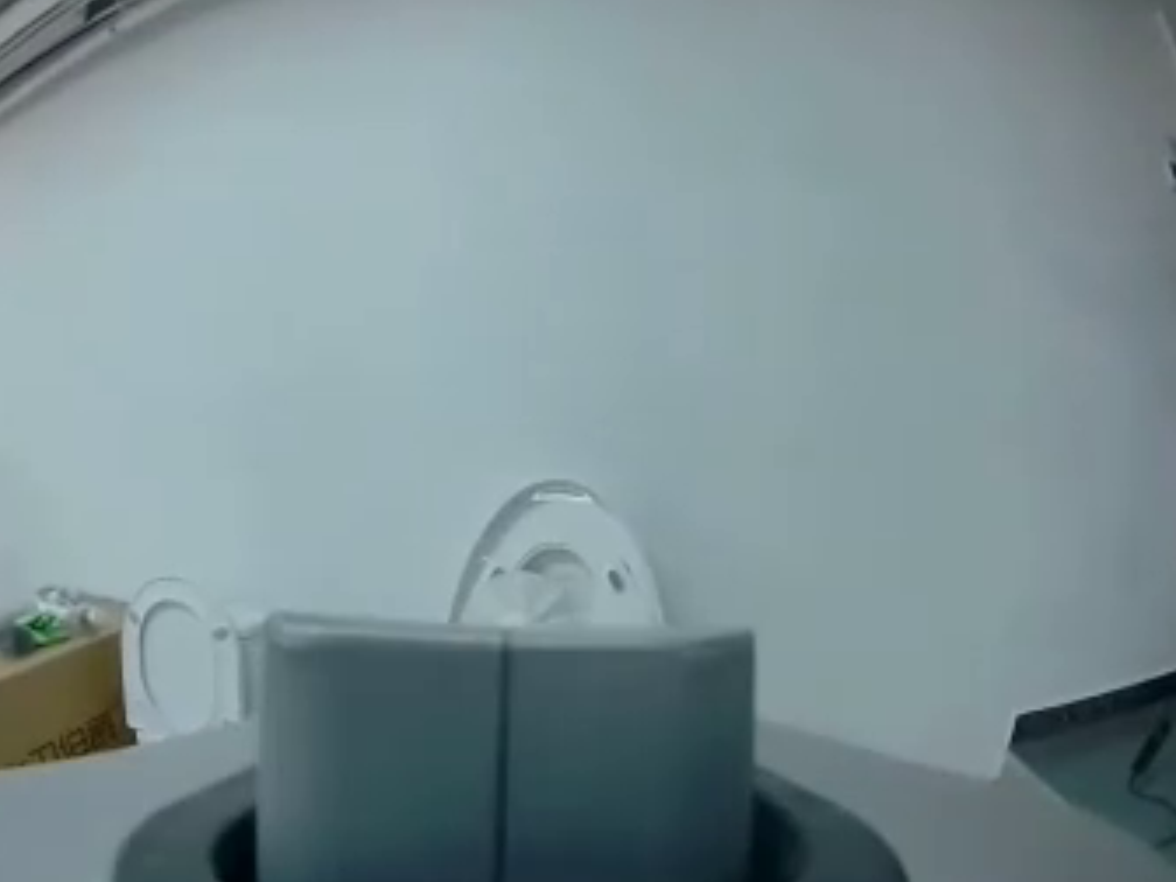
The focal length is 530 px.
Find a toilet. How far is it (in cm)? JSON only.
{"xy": [554, 554], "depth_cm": 102.0}
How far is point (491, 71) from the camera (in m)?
1.12
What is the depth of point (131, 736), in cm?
105.9
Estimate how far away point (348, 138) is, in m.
1.18
